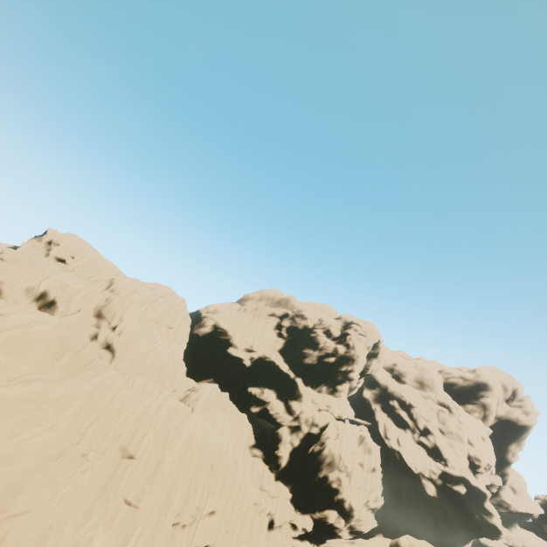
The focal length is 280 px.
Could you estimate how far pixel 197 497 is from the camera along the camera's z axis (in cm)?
2631

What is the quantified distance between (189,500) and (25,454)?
18.0 metres

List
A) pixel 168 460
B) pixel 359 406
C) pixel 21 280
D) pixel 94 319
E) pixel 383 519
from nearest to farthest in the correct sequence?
1. pixel 168 460
2. pixel 21 280
3. pixel 94 319
4. pixel 383 519
5. pixel 359 406

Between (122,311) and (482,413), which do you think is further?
(482,413)

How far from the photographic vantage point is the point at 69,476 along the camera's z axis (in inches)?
653

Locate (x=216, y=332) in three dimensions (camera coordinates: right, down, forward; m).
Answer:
(-11.62, 12.23, 56.55)

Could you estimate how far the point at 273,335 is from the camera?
199ft

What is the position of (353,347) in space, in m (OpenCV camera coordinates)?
(15.79, 14.84, 55.14)

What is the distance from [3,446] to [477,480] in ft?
254

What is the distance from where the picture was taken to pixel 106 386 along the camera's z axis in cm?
2231

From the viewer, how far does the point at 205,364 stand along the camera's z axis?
5495 cm

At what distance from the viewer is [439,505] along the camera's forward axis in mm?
49244

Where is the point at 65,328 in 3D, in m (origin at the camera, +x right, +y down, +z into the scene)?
(-24.68, 6.65, 33.10)

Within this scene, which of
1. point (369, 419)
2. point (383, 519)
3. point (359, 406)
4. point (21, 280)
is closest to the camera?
point (21, 280)

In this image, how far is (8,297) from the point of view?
31.0m

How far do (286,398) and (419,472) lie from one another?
28.2 m

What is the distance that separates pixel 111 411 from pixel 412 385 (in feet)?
239

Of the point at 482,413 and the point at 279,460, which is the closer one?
the point at 279,460

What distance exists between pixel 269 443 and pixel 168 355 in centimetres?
2251

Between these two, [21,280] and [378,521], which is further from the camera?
[378,521]

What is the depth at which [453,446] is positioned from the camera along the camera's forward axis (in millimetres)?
55866

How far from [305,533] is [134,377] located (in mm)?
34496

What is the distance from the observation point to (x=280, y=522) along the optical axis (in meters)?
37.7
